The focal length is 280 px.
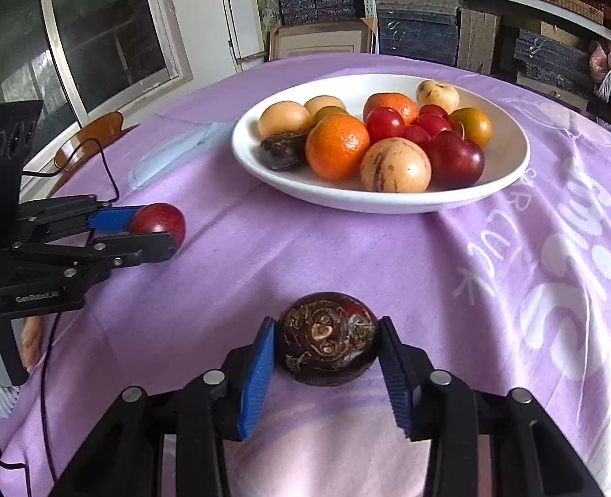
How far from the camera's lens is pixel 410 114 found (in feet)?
0.639

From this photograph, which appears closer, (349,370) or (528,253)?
(349,370)

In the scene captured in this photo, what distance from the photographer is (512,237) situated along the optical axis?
0.473 ft

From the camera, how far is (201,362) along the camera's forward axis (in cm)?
13.0

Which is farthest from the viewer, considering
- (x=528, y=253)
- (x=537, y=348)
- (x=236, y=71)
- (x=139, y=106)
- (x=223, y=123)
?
(x=236, y=71)

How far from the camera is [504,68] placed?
856mm

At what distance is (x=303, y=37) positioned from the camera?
3.923ft

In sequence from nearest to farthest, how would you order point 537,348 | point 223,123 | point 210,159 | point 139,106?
point 537,348 < point 210,159 < point 223,123 < point 139,106

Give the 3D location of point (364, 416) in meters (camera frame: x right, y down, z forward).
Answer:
(0.024, 0.070, 0.101)

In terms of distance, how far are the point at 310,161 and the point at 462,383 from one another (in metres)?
0.157

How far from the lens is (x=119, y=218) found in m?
0.170

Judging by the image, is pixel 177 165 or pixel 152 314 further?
pixel 177 165

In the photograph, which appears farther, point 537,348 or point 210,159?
point 210,159

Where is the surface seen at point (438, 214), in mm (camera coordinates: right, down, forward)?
(83, -22, 161)

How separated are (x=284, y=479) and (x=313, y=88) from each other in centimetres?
35.0

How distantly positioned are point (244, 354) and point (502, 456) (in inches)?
3.51

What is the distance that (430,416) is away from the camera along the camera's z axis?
0.201 feet

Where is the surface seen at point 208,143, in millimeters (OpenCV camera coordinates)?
(-117, -124, 303)

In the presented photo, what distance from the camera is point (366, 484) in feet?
0.263

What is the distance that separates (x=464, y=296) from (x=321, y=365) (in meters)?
0.082

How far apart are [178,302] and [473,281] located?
0.168 m

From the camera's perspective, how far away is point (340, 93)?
295 millimetres

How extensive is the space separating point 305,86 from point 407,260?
248mm
